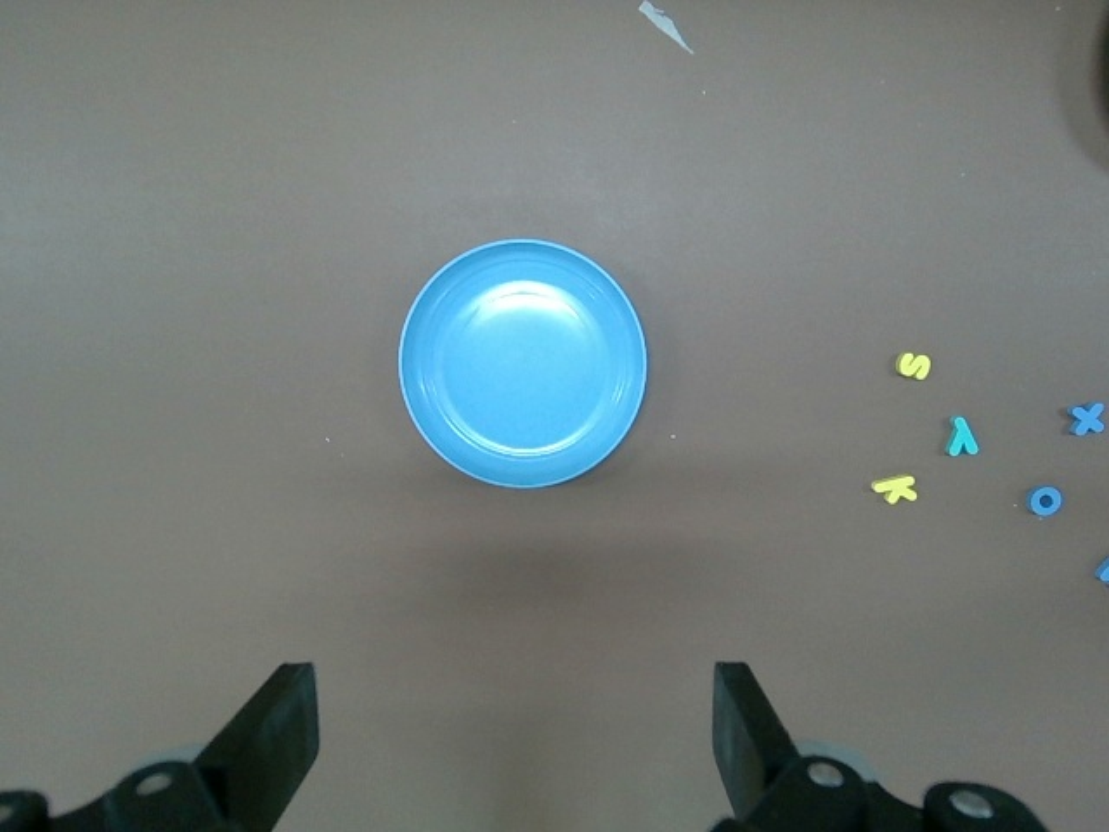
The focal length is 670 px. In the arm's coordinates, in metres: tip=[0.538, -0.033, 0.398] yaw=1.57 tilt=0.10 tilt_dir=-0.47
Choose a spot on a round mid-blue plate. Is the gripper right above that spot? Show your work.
Round mid-blue plate: pixel (522, 338)
Spot straight below the gripper: (570, 411)
Offset right in the image ≈ -0.038 m
Offset up in the image ≈ 0.061 m
Image right, in the arm's axes = (cos(yaw), sin(yaw)) = (cos(1.57), sin(1.57)) = (0.001, 1.000)
Image up, in the arm's axes = (-sin(yaw), cos(yaw)) = (-1.000, 0.001)
Move = offset right × image right + offset up × image up = -0.038 × (0.001, 1.000) + 0.061 × (-1.000, 0.001) = (-0.061, -0.038) m
New position = tip + move = (0.538, -0.033) + (-0.061, -0.038) = (0.477, -0.071) m
Length of the move = √((-0.061)² + (-0.038)²) = 0.072 m
Lined up (within 0.02 m)? 0.072 ≥ 0.02, so no
